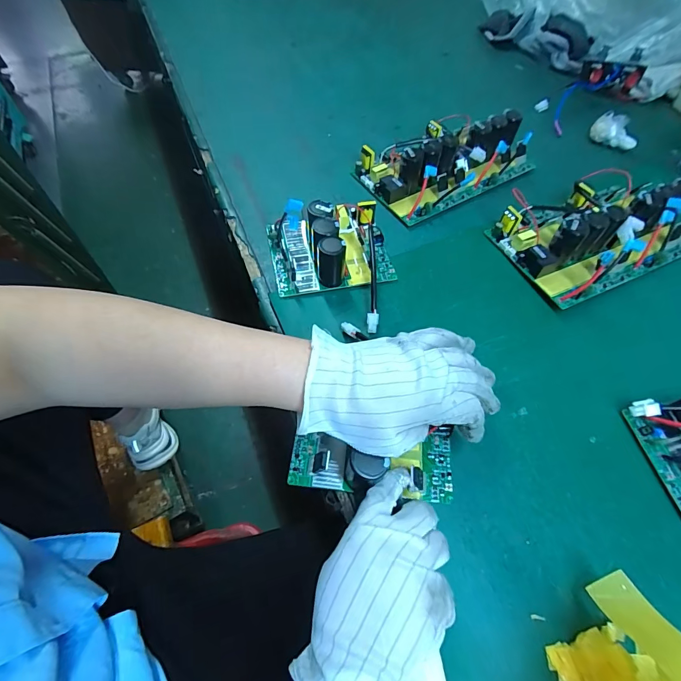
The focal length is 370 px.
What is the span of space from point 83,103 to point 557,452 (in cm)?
281.7

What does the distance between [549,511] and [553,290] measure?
0.243 meters

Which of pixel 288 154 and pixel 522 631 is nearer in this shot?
pixel 522 631

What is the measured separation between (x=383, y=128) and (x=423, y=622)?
63.0 centimetres

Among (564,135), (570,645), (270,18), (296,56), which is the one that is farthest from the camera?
(270,18)

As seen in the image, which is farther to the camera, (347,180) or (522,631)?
(347,180)

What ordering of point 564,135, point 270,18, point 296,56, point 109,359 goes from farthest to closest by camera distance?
1. point 270,18
2. point 296,56
3. point 564,135
4. point 109,359

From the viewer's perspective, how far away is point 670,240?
0.459m

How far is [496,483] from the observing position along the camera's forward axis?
0.318 metres

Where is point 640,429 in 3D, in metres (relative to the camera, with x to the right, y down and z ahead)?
(0.275, 0.082, 0.340)

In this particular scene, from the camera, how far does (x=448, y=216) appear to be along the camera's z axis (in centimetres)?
50.0

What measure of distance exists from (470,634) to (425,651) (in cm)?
7.8

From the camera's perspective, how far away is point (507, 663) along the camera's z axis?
0.853 feet

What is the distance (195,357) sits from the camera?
0.793 feet

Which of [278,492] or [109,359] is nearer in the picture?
[109,359]

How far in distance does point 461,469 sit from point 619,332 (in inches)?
9.49

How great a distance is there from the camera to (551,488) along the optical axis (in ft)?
1.046

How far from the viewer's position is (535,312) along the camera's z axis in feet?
1.362

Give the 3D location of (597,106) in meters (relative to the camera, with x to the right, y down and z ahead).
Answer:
(0.445, -0.405, 0.642)

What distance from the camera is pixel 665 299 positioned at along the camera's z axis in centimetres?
41.8

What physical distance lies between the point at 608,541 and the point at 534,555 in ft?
0.209

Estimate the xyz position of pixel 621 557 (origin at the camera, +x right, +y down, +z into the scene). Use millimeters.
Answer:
(222, 171, 293)

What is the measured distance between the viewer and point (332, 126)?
0.607 metres
